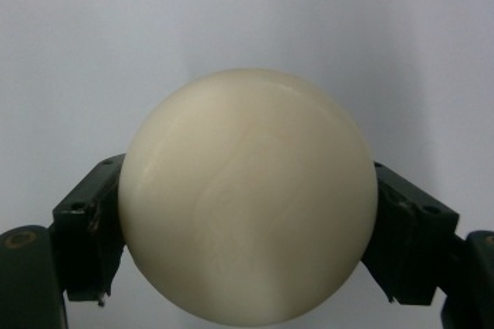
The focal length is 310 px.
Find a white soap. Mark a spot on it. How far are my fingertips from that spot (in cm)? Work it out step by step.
Where the fingertips would meet: pixel (229, 177), depth ≈ 11.2 cm
White soap: pixel (249, 191), depth ≈ 6.2 cm
Ahead = object depth - fingertip depth = 6.2 - 11.2 = -5.0 cm
Right of the fingertips ≈ 0.0 cm
Down from the fingertips ≈ 0.0 cm
Distance = √(ahead² + right² + down²) = √((-5.0)² + 0.0² + 0.0²) = 5.0 cm
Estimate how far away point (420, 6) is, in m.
0.171
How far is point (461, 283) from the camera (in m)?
0.062
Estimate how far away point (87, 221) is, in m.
0.062
